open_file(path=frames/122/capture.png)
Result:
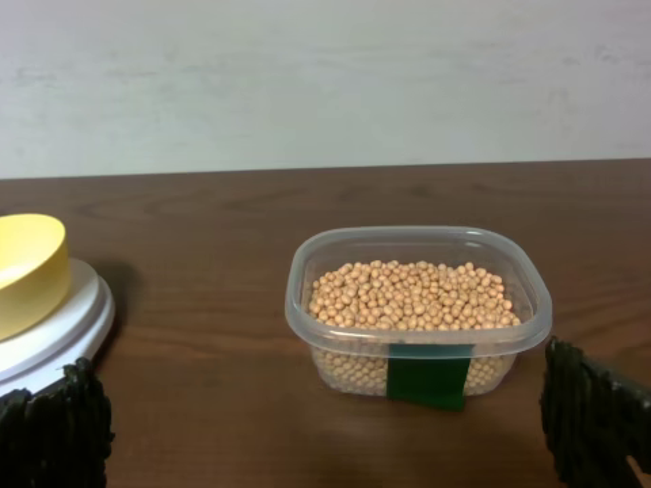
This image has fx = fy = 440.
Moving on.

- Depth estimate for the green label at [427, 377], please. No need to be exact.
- 10 in.
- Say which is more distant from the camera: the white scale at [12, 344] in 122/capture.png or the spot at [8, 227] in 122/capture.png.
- The spot at [8, 227] in 122/capture.png.
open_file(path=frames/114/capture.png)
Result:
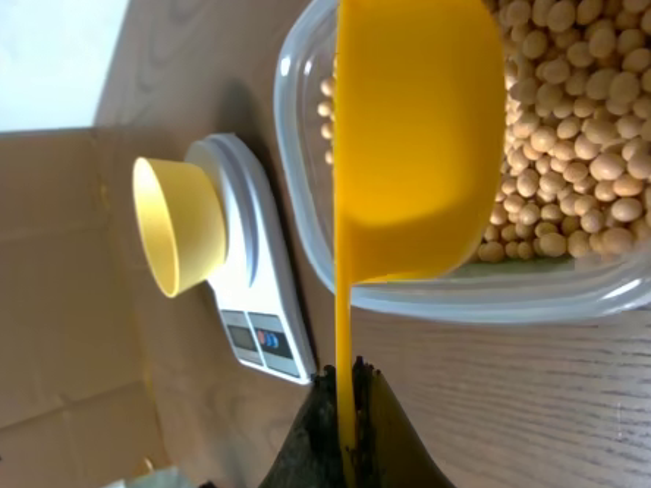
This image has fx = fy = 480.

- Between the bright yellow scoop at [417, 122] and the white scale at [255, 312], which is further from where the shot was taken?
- The white scale.
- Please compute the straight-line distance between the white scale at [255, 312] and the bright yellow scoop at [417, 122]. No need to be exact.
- 14 in.
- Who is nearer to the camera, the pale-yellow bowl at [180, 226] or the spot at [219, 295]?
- The pale-yellow bowl at [180, 226].
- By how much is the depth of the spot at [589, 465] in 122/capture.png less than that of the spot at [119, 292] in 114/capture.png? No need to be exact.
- 41 in.
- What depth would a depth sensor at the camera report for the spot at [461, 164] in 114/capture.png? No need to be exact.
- 4 in.
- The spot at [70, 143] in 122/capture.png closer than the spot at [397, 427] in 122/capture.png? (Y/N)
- N.
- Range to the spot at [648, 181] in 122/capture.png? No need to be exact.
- 21 in.
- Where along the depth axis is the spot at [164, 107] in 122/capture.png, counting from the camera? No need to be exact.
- 23 in.
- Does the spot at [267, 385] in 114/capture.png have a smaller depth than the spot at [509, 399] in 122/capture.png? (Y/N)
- N.
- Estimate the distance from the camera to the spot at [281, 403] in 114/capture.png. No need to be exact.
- 18 in.
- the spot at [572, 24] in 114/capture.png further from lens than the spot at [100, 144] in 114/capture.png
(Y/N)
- N.
